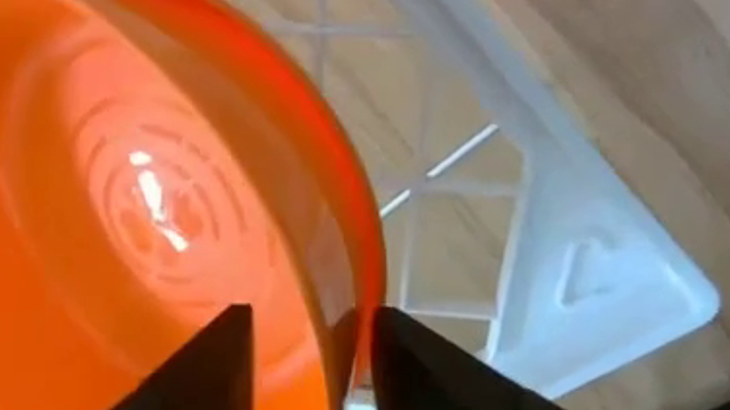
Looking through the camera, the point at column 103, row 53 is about 5.0 inches away.
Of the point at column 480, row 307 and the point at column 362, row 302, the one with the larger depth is the point at column 480, row 307.
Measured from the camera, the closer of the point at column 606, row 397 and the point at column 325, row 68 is the point at column 325, row 68.
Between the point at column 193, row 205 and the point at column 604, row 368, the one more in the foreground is the point at column 193, row 205.
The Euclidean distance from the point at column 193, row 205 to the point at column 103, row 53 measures 1.5 inches.
